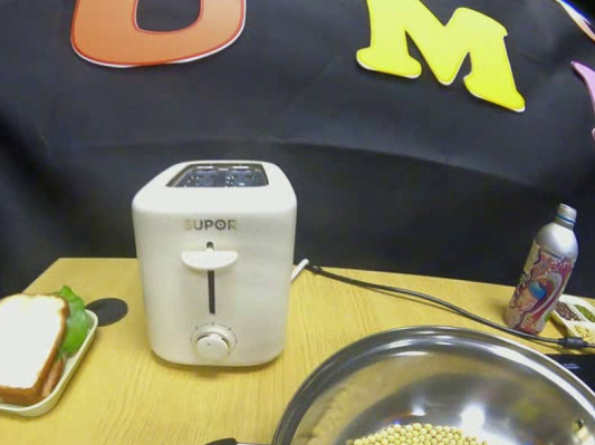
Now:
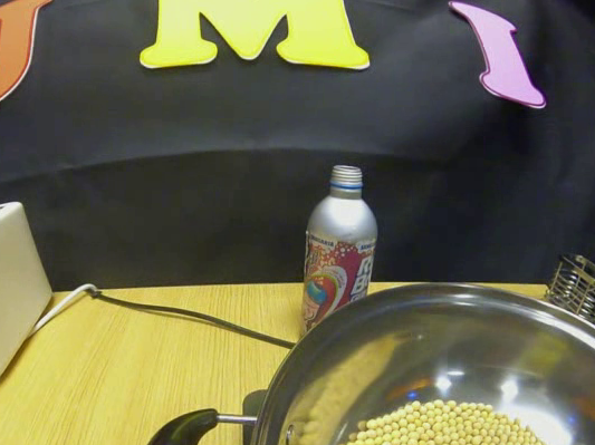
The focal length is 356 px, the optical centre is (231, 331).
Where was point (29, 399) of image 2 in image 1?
hidden
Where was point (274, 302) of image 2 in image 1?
[472, 296]
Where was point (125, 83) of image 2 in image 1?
[339, 74]
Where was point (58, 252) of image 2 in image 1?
hidden
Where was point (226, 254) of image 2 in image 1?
[407, 249]
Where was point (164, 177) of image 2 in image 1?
[367, 171]
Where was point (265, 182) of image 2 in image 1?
[447, 192]
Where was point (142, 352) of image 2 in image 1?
hidden
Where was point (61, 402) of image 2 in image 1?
hidden
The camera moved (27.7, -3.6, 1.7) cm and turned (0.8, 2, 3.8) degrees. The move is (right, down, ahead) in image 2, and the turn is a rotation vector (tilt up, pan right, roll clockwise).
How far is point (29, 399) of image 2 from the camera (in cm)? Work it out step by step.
Match in image 1: hidden, so can't triangulate
Estimated depth ~ 29.4 cm
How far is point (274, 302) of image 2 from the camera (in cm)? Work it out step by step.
Match in image 1: (472, 296)
Lens distortion: too large to triangulate
Estimated depth ~ 42.1 cm
